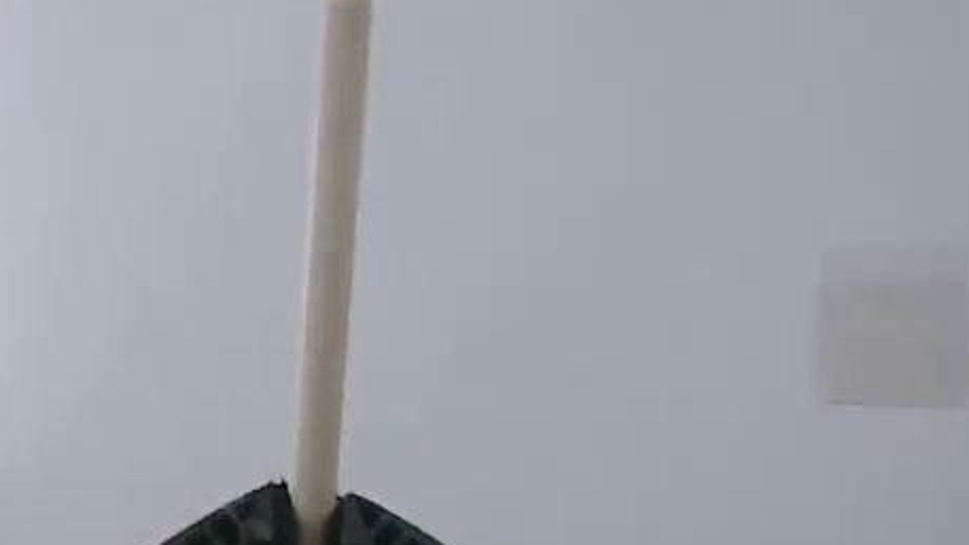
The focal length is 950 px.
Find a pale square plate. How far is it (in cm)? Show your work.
Pixel: (895, 327)
Endpoints: (897, 251), (897, 406)
Size in pixels = 406 - 251 = 155 px
Actual size ≈ 6.5 cm
Depth = focal length * actual size / size in pixels = 950 * 6.5 / 155 = 39.8 cm
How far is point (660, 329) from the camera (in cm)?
44.6
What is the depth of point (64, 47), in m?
0.628
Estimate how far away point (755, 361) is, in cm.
42.7
